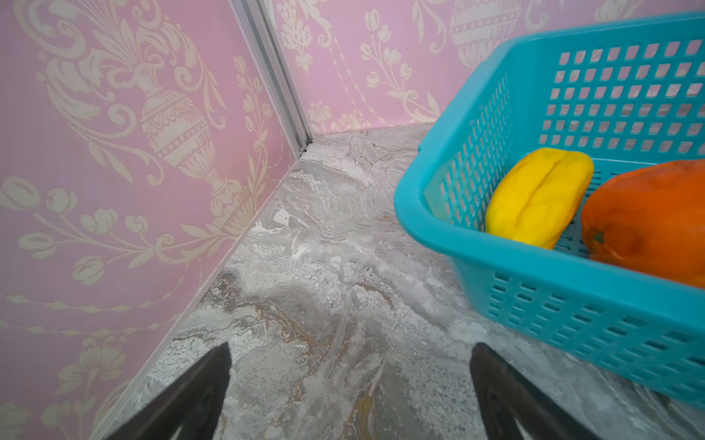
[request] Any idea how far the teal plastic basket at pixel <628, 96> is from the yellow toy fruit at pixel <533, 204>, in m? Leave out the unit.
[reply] 0.145
